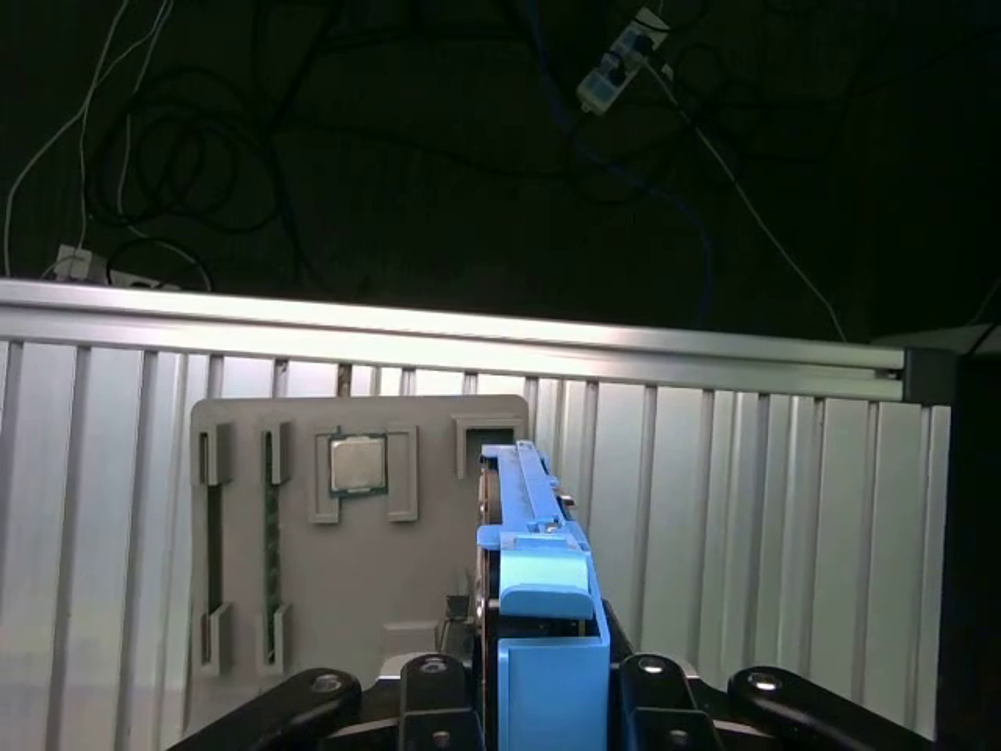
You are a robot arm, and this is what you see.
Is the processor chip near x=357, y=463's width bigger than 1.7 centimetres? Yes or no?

yes

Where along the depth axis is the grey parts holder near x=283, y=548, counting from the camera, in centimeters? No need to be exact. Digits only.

38

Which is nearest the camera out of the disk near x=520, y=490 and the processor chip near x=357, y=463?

disk

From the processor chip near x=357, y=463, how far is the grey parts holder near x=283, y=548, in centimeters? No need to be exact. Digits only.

7

